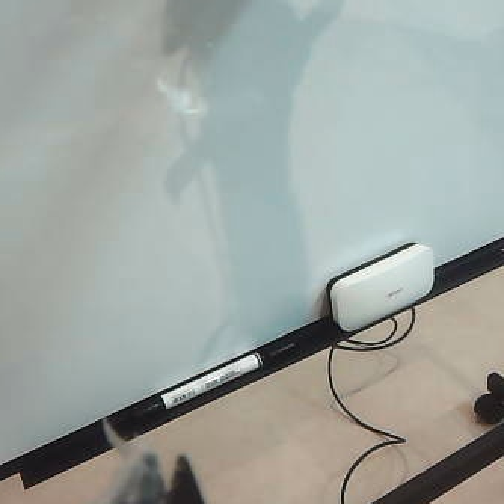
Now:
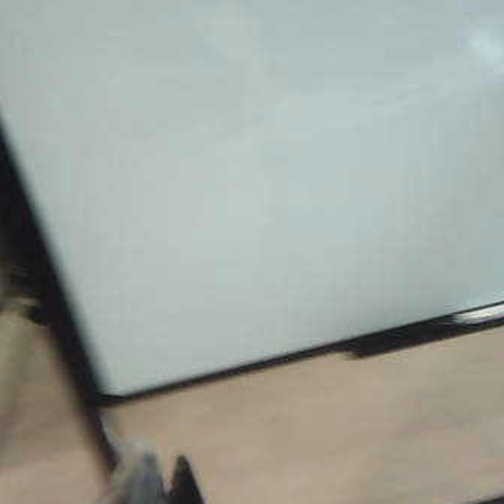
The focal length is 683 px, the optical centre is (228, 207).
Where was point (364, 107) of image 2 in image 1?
[1, 146]
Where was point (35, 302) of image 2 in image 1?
out of view
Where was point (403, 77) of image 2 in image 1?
[50, 105]
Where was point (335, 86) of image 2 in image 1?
out of view
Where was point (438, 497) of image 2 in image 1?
out of view
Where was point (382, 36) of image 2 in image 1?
[13, 49]
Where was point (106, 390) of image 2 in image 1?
out of view
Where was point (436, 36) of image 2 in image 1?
[88, 52]
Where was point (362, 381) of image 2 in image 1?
hidden
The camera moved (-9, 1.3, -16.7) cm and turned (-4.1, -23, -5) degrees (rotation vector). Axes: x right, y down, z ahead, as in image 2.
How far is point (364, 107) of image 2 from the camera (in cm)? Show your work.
Same point in image 1: (1, 146)
Lens distortion: small
Without the rotation = (1, 146) rotated by (4.1, 23, 5) degrees = (290, 93)
Parallax in x = 290 - 364 = -74 px
Pixels from centre = 290 - 228 = 62 px
Depth = (focal length * move right - pixels from centre * move ahead) / parallax = (683 * (-9) - 62 * (-16.7)) / (-74) = (-6147 - (-1035.4)) / (-74) = -5111.6 / (-74) = 69.1 cm
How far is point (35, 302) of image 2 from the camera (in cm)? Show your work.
Same point in image 1: out of view, so can't triangulate
Depth: about 72.4 cm
